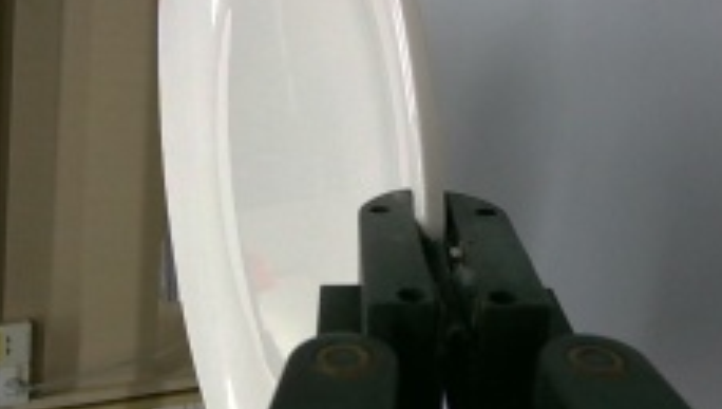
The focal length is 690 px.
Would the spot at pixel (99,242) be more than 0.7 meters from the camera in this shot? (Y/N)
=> Y
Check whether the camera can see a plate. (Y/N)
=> Y
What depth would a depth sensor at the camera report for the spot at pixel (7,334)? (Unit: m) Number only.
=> 1.35
